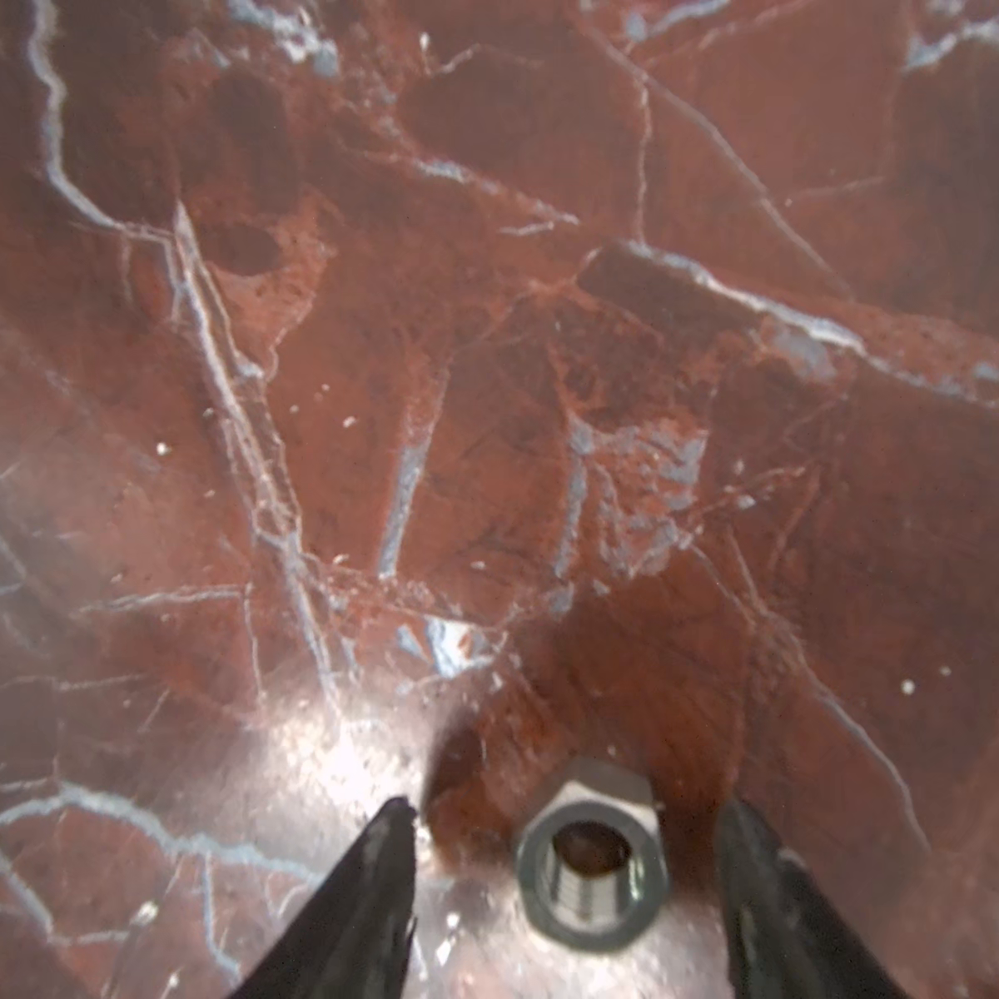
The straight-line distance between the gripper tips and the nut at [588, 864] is 0.4 inches.
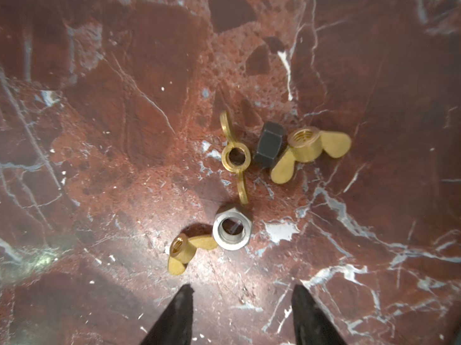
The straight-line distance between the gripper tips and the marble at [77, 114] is 5.8 inches.
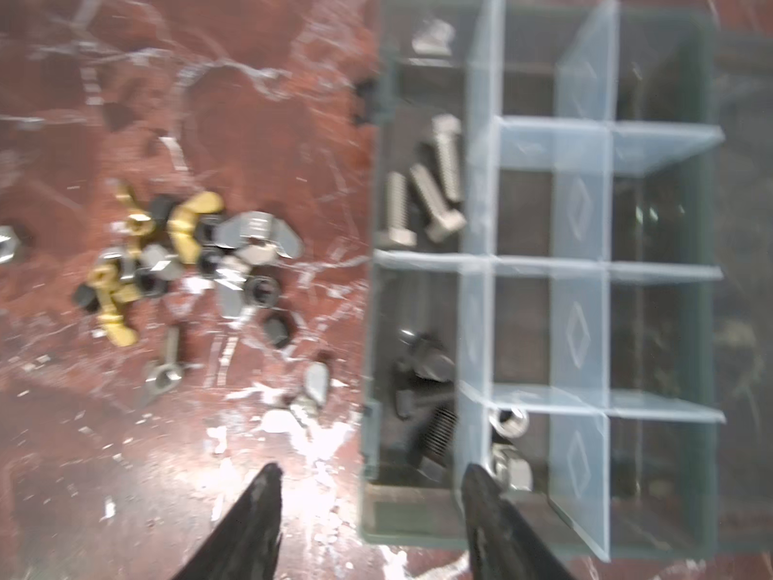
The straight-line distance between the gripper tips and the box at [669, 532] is 8.7 inches.
